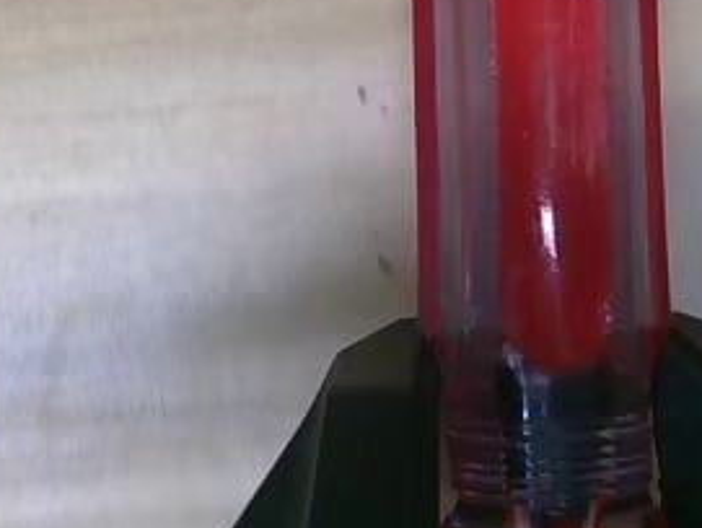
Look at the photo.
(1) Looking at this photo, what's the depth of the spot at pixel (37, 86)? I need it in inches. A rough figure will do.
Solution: 5 inches
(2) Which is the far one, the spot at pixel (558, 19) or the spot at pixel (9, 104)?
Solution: the spot at pixel (9, 104)
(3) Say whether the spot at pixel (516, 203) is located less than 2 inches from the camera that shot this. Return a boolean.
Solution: false
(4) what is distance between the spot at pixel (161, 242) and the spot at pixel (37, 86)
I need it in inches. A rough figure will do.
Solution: 1 inch
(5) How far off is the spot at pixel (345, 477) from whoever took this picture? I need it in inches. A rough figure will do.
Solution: 3 inches
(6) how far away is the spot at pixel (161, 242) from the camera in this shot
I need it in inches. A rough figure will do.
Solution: 5 inches
